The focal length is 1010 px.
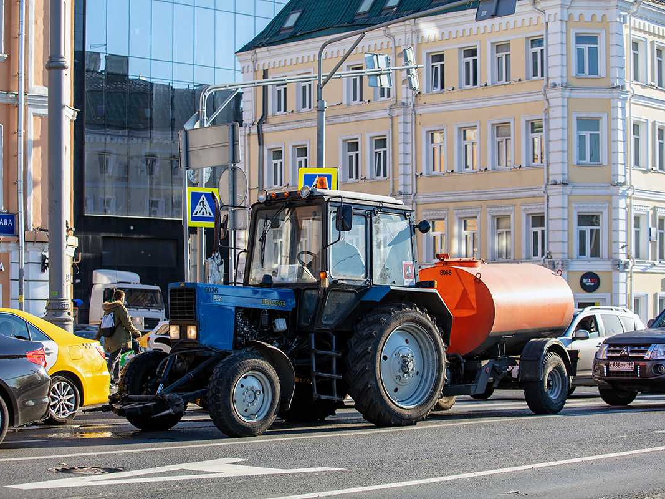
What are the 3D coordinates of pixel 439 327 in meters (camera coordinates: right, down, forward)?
(1.47, 1.07, 13.78)

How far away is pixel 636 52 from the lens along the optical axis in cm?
4006

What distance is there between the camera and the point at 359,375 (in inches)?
481

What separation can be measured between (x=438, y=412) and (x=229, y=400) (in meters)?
5.24

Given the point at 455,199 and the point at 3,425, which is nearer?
the point at 3,425

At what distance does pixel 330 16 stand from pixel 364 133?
6.32 m

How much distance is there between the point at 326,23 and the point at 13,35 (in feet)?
77.1

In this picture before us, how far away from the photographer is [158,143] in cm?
5295

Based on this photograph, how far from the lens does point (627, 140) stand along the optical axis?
39155mm

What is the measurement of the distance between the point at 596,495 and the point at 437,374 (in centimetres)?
544

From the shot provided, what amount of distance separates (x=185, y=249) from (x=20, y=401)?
743cm

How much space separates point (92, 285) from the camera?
48814 mm

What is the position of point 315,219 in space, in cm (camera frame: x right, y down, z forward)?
(-22, -37, 1267)

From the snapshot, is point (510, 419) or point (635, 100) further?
point (635, 100)

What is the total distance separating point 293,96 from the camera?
4618cm

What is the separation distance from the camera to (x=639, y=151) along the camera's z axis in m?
40.2

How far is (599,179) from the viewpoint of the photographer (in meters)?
38.8

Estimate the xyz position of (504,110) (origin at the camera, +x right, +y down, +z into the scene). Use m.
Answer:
(6.85, -5.55, 40.13)

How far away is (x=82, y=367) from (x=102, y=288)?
3237cm

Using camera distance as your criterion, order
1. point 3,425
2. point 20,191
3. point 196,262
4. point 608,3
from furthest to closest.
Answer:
1. point 608,3
2. point 20,191
3. point 196,262
4. point 3,425

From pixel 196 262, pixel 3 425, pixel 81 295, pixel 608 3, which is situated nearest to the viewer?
pixel 3 425

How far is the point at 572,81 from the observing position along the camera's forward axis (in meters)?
38.9
